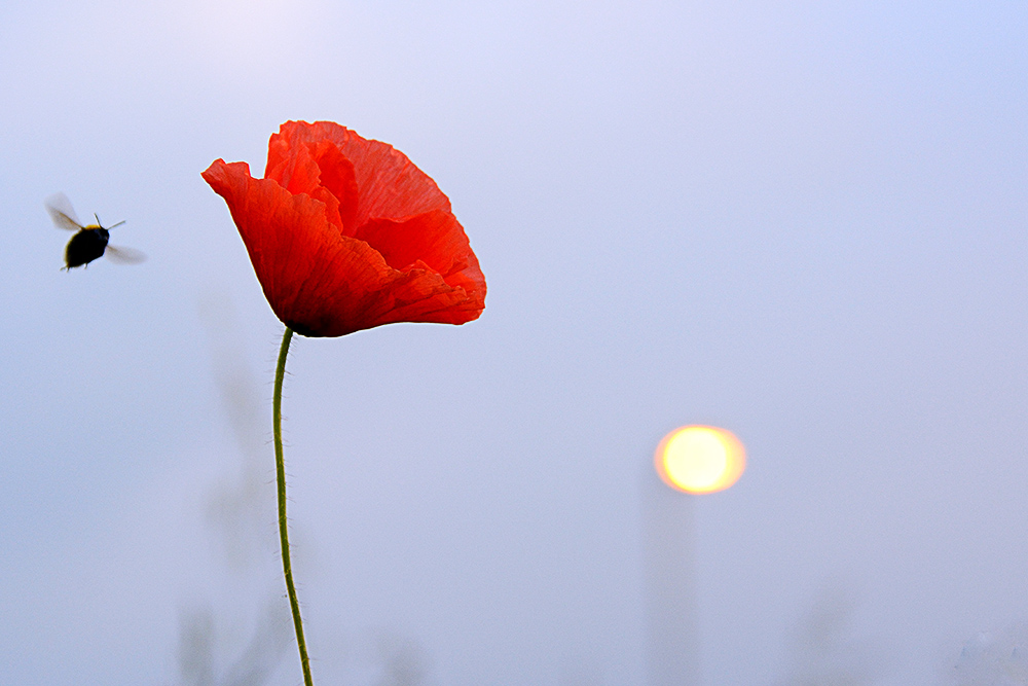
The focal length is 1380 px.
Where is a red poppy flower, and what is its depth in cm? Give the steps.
Location: (349, 235)
Edges: (215, 160), (482, 309)
Size in the image = √((482 - 215)² + (309 - 160)²) = 306 px
Actual size ≈ 7.0 cm
Distance from the camera = focal length × actual size / size in the image = 1380 × 7.0 / 306 = 31.6 cm
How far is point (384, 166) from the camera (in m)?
0.35
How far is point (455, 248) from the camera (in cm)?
33.5
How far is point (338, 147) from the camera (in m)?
0.34
